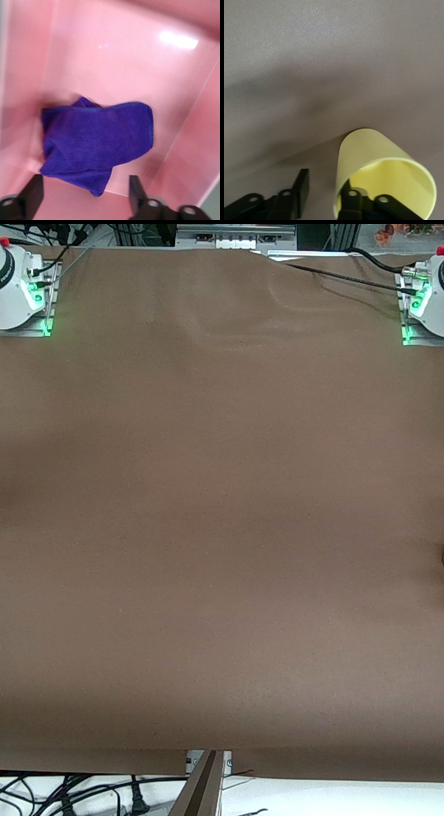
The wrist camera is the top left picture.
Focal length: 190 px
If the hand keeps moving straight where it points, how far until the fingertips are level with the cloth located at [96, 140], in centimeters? 10.3 cm
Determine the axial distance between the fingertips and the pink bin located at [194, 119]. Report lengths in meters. 0.102 m
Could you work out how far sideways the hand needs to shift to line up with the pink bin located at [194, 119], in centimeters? right: 14.6 cm
